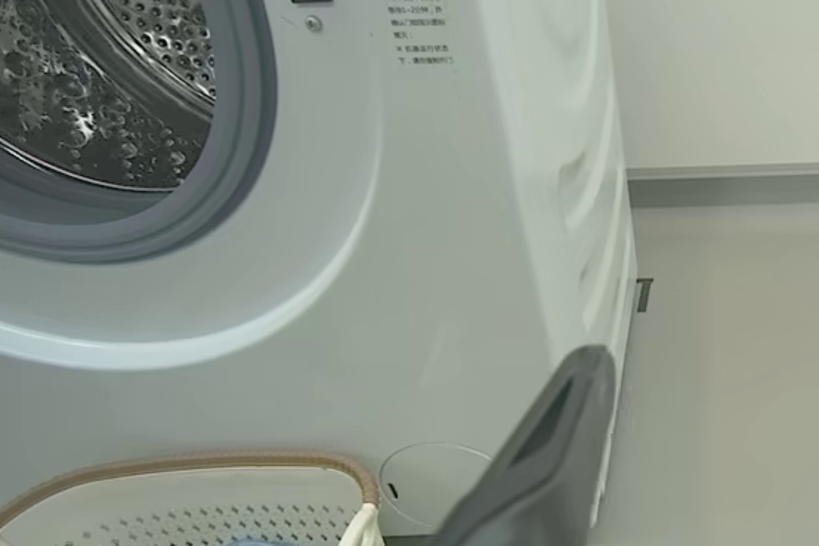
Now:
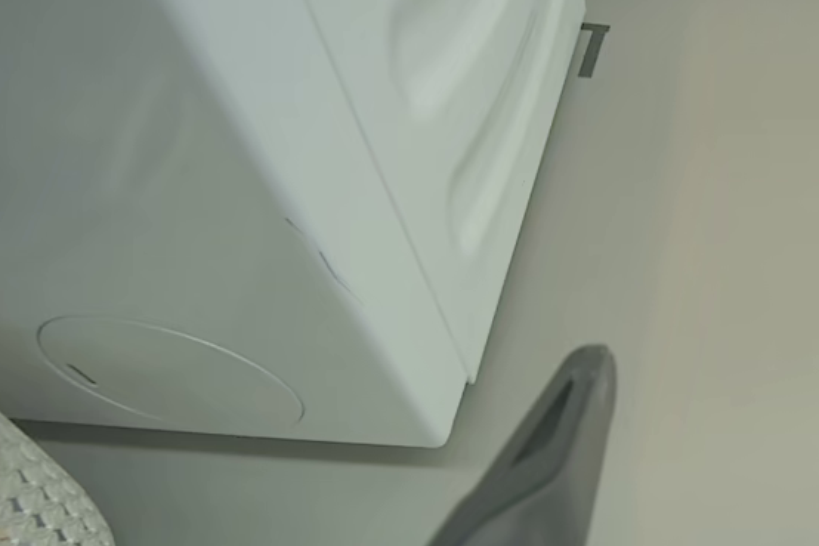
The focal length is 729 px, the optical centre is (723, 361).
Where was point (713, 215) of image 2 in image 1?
[739, 386]
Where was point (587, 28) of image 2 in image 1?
[640, 280]
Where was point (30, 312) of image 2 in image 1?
[391, 449]
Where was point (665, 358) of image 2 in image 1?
[722, 472]
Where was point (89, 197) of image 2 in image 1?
[460, 377]
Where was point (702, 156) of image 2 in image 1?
[727, 351]
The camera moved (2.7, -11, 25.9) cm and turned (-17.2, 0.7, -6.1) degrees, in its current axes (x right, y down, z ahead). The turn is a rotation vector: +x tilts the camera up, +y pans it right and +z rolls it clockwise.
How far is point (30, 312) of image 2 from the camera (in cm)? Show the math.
In image 1: (391, 449)
Lens distortion: too large to triangulate
Estimated depth ≈ 29.8 cm
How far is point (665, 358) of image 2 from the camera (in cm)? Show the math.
In image 1: (722, 472)
Lens distortion: small
With the camera's turn undone = (722, 472) rotated by (17.2, -0.7, 6.1) degrees = (713, 251)
Parallax in y = 251 - 358 = -107 px
Pixels from centre = 251 - 361 = -110 px
Depth = (focal length · move down - pixels from centre · move ahead) / parallax = (729 · (-11) - (-110) · 25.9) / (-107) = (-8019 - (-2849)) / (-107) = -5170 / (-107) = 48.3 cm
